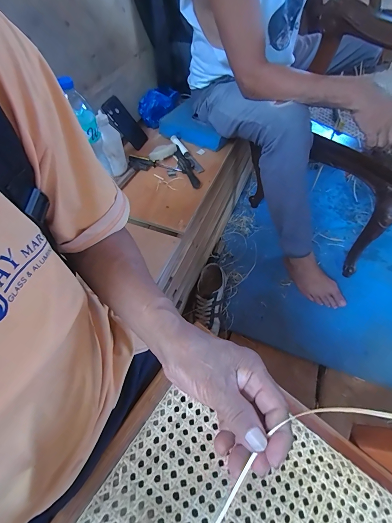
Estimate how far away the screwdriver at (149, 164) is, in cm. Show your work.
Edges: (128, 164), (181, 170)
True size across the view ≈ 15.7 cm
Size in pixels = sqrt((181 - 128)^2 + (170 - 164)^2) = 53 px
Focal length ≈ 280 px
Depth = focal length * true size / size in pixels = 280 * 15.7 / 53 = 82.9 cm
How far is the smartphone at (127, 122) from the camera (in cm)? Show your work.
Edges: (105, 100), (142, 146)
True size across the view ≈ 17.9 cm
Size in pixels = sqrt((142 - 105)^2 + (146 - 100)^2) = 59 px
Depth = focal length * true size / size in pixels = 280 * 17.9 / 59 = 84.9 cm
